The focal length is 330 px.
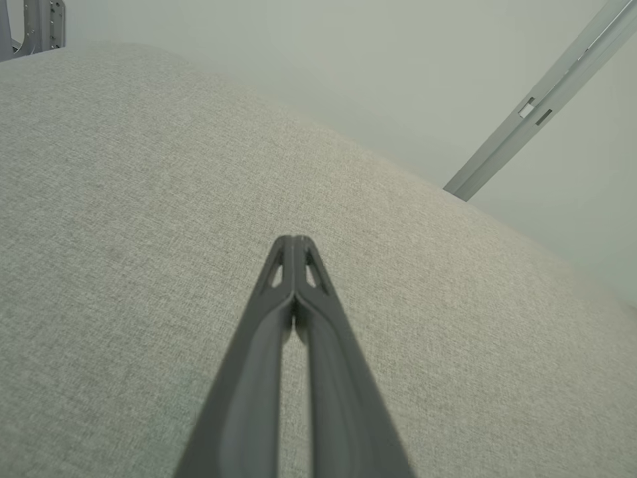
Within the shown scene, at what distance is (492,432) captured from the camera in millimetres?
208

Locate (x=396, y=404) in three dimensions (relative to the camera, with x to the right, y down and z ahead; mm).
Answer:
(43, 93, 189)

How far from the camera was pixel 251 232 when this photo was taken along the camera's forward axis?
0.720 feet

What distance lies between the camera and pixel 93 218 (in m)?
0.171

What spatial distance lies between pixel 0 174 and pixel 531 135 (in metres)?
0.847

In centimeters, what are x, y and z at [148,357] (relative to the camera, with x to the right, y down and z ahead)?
(-7.9, 5.5, 14.3)

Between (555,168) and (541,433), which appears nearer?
(541,433)

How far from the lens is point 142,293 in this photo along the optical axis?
15.8cm

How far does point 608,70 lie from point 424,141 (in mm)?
336

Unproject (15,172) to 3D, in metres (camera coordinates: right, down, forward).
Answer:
(-0.178, -0.039, 0.165)

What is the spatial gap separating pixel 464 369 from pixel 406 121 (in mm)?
594

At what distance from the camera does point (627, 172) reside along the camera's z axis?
0.722 metres

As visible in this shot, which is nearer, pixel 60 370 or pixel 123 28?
pixel 60 370

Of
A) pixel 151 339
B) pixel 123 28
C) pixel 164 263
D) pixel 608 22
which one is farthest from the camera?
pixel 123 28

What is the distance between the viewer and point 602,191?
2.477ft

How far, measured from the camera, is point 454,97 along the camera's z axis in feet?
2.196

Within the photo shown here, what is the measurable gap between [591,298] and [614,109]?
1.502 ft

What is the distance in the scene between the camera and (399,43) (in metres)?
0.619

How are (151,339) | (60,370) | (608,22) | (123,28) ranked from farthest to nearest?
(123,28) → (608,22) → (151,339) → (60,370)

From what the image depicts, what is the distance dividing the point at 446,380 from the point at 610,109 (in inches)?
29.01

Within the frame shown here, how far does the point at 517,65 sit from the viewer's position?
0.623 m

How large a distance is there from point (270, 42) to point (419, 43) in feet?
0.959

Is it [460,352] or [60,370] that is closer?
[60,370]
